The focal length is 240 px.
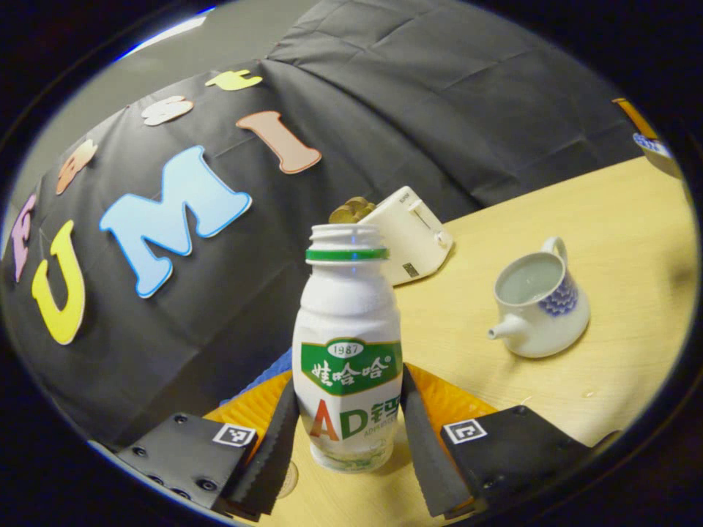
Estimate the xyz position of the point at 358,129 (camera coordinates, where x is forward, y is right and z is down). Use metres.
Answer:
(0.516, 0.021, -0.396)

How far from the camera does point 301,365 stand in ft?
0.31

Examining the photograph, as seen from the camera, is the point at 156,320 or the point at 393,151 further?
the point at 393,151

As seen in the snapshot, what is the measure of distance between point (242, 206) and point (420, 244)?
15.17 inches

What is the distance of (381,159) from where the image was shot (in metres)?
0.55

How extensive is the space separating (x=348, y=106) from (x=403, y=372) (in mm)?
658

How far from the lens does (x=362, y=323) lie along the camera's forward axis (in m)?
0.09

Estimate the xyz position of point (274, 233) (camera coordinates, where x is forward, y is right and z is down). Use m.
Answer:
(0.498, -0.170, -0.078)

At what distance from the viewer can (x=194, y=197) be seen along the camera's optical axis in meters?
0.43

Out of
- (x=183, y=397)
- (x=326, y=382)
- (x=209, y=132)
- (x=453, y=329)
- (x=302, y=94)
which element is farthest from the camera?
(x=302, y=94)

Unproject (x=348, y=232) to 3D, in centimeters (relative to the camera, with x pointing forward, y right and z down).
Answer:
(9.4, -0.1, -1.4)

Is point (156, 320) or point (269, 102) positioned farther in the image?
point (269, 102)

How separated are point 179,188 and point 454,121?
0.71 metres

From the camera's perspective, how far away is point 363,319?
9.0 cm

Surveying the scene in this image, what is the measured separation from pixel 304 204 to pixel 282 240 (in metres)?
0.11

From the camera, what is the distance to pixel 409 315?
1.274 ft

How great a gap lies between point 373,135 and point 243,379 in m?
0.75

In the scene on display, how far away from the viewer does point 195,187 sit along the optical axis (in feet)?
1.41

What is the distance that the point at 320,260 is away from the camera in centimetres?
9.4

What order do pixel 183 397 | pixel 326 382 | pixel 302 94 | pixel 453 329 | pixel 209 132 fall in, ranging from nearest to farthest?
pixel 326 382 → pixel 453 329 → pixel 183 397 → pixel 209 132 → pixel 302 94

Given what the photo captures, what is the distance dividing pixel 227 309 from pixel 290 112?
0.63m

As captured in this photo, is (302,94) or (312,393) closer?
(312,393)

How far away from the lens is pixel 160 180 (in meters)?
0.40
